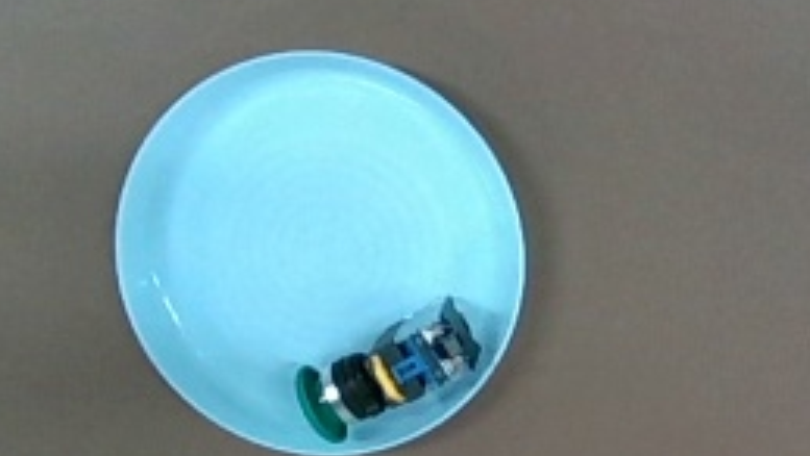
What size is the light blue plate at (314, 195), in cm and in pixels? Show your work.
True span ≈ 18.6 cm
Edge pixels: (117, 254), (523, 254)
Span in pixels = 523 - 117 = 406 px
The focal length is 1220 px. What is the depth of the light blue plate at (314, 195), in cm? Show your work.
Distance = focal length · true span / span in pixels = 1220 · 18.6 / 406 = 55.9 cm
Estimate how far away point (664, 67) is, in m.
0.54
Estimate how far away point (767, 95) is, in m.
0.54
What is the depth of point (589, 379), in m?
0.57
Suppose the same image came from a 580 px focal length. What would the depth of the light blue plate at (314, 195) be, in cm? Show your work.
Distance = focal length · true span / span in pixels = 580 · 18.6 / 406 = 26.6 cm
